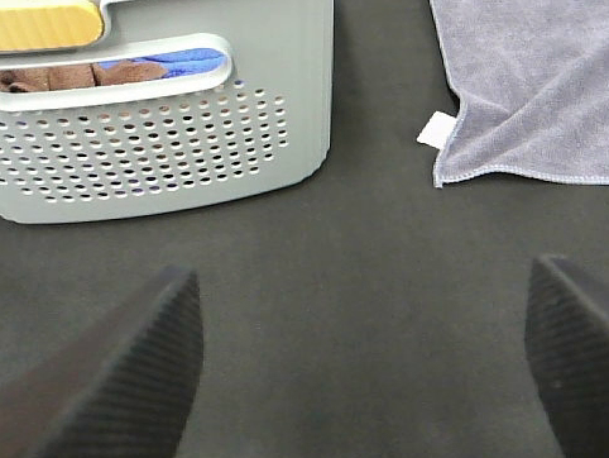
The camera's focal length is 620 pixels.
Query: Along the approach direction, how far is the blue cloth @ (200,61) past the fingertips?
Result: 28.9 cm
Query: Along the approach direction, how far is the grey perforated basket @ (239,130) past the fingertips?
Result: 25.3 cm
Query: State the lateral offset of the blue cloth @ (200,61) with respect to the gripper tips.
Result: 9.7 cm left
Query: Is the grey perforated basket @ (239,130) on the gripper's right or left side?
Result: left
